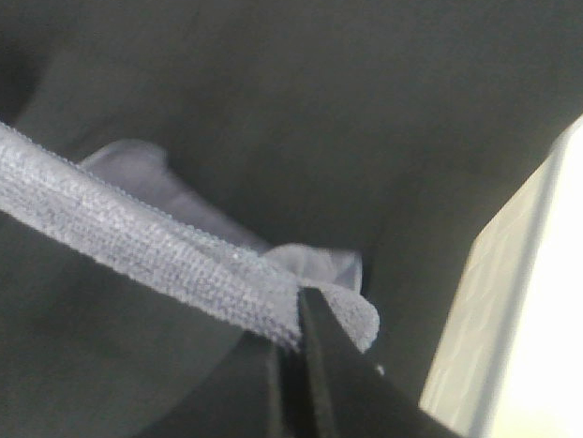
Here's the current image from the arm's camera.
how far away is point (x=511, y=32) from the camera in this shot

58.0 cm

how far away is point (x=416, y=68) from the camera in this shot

56.5 cm

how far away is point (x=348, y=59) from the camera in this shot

56.8 cm

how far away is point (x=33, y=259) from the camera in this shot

48.4 cm

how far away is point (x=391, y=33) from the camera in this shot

57.8 cm

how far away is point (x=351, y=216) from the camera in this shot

50.7 cm

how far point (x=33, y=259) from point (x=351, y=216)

33.2 cm

